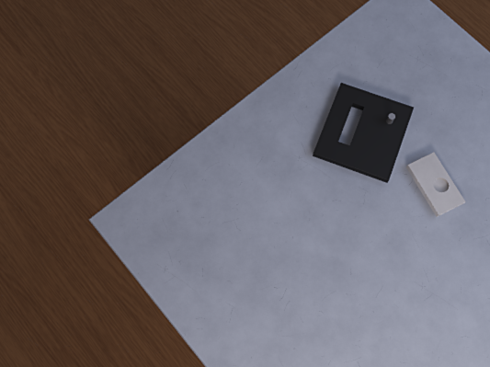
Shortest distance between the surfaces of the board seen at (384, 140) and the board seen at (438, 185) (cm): 2
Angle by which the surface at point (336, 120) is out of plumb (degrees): 90
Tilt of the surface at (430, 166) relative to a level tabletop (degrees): 0
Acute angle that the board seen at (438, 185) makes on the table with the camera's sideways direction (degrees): 64
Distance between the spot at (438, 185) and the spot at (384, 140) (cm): 12
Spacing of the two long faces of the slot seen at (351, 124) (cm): 2
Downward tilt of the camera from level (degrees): 71
